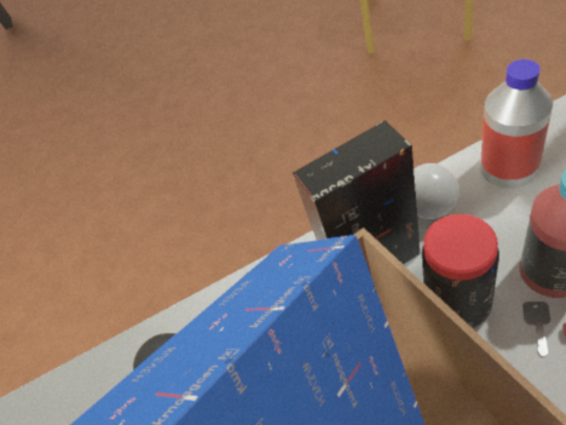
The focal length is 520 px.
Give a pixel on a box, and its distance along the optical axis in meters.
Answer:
[242,417], 0.227 meters

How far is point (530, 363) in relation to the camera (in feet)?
1.52

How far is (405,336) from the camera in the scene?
0.51m

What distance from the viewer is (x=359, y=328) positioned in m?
0.31

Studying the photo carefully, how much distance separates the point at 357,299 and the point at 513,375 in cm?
13.7

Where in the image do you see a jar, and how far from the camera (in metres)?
(462,265), 0.419 metres

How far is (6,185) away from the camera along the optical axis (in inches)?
86.79

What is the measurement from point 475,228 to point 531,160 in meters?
0.17

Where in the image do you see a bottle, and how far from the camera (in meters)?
(565, 234), 0.423 meters

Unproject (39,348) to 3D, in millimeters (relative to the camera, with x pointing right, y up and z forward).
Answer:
(-768, -430, 1655)

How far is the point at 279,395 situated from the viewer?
24.7 cm

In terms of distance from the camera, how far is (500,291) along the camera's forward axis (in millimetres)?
516

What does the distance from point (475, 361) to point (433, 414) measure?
9.2cm

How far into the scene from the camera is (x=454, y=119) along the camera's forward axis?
5.895 ft

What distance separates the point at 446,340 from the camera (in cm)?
42.8

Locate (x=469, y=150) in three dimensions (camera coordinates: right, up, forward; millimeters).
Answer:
(232, 76, 637)

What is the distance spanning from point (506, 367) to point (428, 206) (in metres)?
0.23
